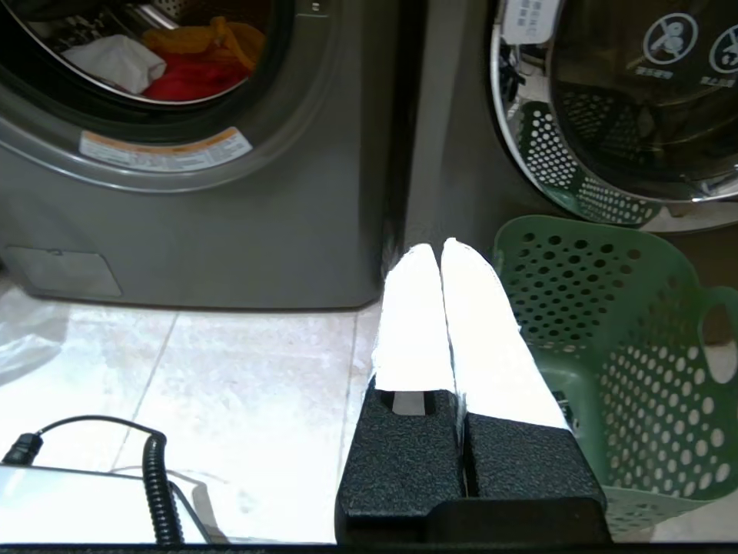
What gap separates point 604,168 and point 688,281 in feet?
0.617

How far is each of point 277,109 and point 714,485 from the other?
67.3 centimetres

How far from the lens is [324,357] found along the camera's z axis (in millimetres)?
887

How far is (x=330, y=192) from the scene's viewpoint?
0.738 metres

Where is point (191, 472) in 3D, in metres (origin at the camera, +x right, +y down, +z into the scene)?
(-0.262, 0.290, 0.750)

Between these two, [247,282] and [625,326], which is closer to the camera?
[625,326]

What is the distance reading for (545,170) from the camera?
2.099 ft

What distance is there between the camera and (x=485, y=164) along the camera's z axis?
0.655 metres

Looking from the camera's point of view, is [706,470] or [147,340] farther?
[147,340]

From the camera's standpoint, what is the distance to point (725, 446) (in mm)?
492

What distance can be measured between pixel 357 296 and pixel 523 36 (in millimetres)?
525

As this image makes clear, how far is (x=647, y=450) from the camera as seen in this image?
2.104 ft

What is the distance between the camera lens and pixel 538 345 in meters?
0.859

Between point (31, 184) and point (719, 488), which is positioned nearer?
point (719, 488)

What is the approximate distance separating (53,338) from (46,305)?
0.082 meters

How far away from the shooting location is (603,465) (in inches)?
29.30

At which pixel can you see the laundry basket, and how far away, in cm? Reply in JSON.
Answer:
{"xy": [627, 362], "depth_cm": 74.6}

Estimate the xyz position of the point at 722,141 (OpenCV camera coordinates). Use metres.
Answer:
(0.449, -0.173, 0.599)
